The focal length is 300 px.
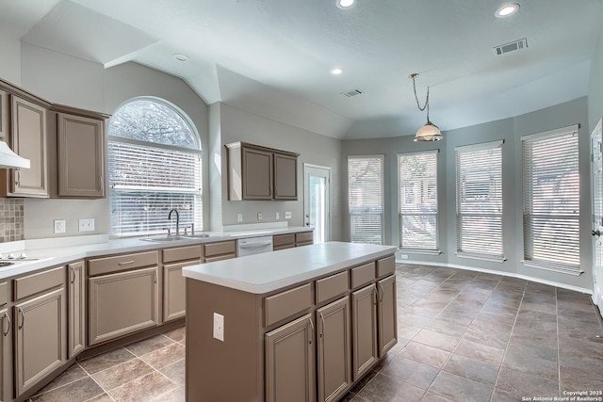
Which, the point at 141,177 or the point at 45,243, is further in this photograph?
the point at 141,177

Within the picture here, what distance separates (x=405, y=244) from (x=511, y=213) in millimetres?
2029

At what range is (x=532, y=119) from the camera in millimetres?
4914

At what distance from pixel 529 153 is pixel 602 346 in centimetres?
326

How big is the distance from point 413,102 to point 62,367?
18.4 ft

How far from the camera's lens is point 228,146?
14.4 ft

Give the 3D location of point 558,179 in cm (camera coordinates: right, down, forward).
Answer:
(392, -33, 458)

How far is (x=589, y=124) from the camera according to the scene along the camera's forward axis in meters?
4.16

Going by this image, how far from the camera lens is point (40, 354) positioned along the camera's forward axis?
6.94 ft

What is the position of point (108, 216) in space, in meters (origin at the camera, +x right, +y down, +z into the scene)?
(-2.14, 0.17, 3.34)

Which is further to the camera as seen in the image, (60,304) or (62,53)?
(62,53)

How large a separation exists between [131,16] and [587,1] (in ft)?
13.3

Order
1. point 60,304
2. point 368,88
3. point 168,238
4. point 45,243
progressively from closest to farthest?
point 60,304 → point 45,243 → point 168,238 → point 368,88

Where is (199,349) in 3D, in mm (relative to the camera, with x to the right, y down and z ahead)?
(-590, 859, 1733)

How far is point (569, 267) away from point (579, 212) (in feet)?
2.75

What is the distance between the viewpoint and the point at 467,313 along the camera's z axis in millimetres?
3590

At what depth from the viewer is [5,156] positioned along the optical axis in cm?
192

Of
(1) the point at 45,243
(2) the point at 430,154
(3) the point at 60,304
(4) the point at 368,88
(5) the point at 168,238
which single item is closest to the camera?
(3) the point at 60,304

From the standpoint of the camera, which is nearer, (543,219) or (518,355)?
(518,355)

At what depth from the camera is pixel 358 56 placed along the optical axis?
3.55 meters

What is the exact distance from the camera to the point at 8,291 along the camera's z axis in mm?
1878

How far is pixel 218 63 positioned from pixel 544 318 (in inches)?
193

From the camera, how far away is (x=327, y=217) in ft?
21.1
